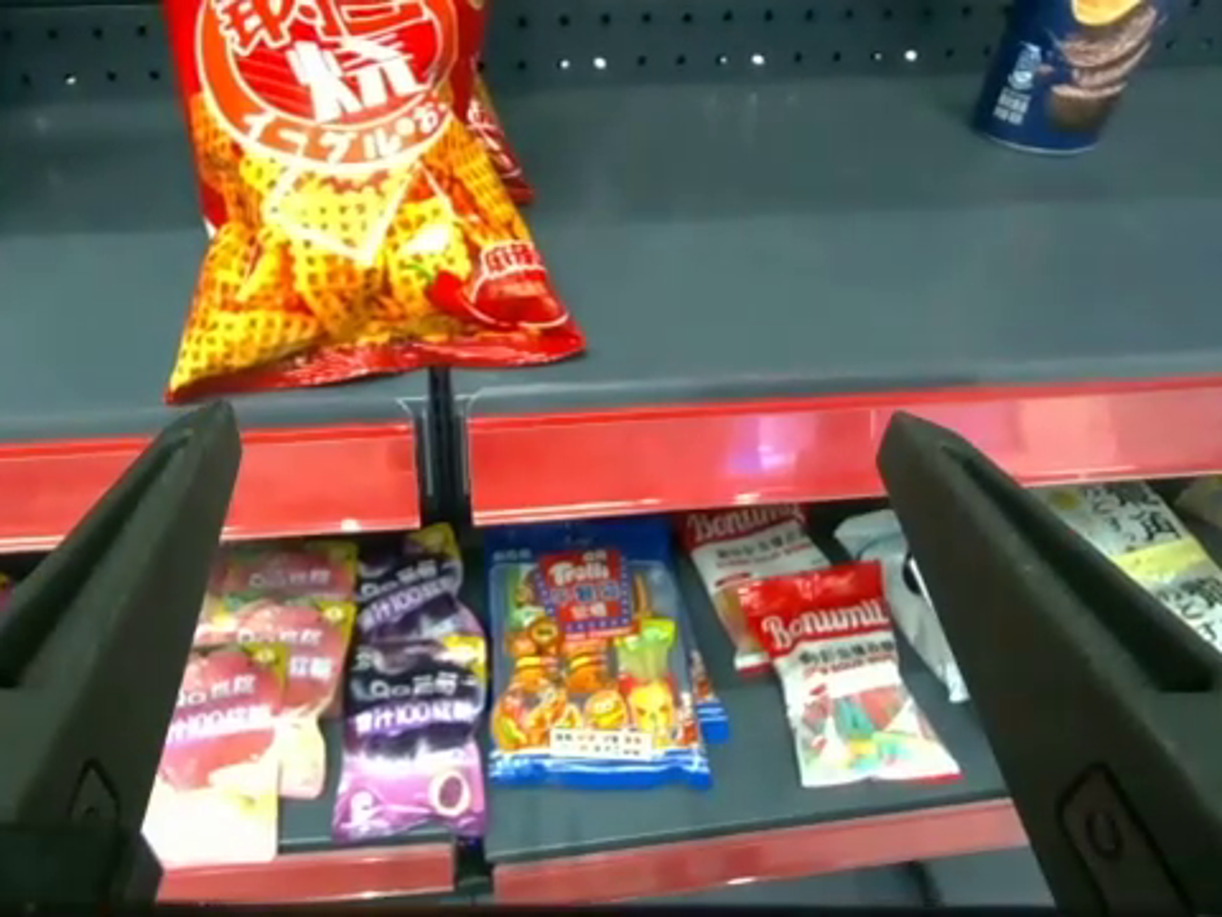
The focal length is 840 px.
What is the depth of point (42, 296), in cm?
34.8
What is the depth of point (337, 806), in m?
0.595
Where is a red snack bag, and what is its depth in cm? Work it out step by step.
Position in the image: (818, 612)
Opposite edges: (809, 574), (881, 778)
Size in the image = √((881 − 809)² + (778 − 574)²) = 216 px
True size ≈ 16.4 cm
Depth = focal length × true size ÷ size in the image = 840 × 16.4 ÷ 216 = 63.8 cm
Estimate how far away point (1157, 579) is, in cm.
72.6
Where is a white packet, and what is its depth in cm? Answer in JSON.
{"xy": [869, 533], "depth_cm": 74.4}
